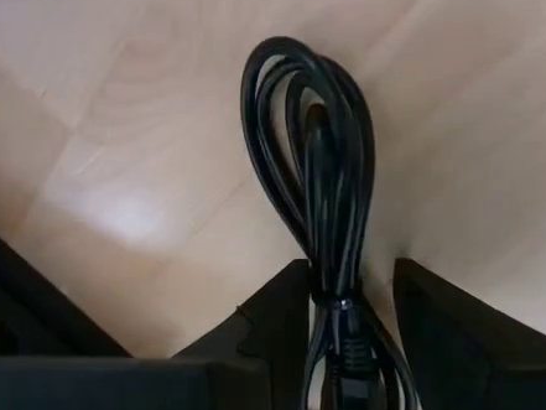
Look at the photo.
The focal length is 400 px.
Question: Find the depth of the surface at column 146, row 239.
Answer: 133 mm

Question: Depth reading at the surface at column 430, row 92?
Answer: 88 mm

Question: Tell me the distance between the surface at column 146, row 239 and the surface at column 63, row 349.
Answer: 47 mm

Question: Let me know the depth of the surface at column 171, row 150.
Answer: 115 mm

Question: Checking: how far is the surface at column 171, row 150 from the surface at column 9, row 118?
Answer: 56 mm

